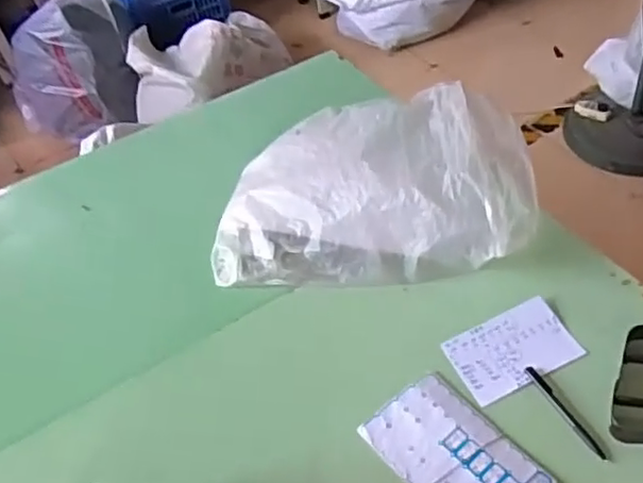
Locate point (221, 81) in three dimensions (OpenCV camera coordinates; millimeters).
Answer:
(-306, -499, 2142)

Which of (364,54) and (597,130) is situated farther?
(364,54)

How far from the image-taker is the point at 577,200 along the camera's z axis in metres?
2.041

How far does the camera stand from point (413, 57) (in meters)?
2.598

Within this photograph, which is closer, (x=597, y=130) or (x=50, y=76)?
(x=597, y=130)

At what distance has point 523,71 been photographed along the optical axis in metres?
2.438

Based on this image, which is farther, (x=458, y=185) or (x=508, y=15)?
(x=508, y=15)

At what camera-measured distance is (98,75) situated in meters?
2.288

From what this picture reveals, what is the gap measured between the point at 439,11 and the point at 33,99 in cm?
145.8

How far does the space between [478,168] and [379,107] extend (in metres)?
0.187

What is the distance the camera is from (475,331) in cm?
85.8

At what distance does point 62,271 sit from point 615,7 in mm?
2141

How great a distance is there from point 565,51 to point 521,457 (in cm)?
207.0

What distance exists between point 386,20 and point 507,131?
65.81 inches

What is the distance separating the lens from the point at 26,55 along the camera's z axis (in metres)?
2.297

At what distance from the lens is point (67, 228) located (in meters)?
1.271

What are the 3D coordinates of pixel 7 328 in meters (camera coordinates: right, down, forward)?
(-0.542, 0.151, 1.233)

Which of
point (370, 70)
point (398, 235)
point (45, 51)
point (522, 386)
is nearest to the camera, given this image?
point (522, 386)

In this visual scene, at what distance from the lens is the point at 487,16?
8.640ft

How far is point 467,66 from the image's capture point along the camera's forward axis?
8.255ft

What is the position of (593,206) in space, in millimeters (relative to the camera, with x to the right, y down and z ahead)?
(851, -109, 2012)

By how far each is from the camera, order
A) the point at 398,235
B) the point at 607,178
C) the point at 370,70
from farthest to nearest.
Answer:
the point at 370,70
the point at 607,178
the point at 398,235

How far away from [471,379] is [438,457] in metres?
0.114
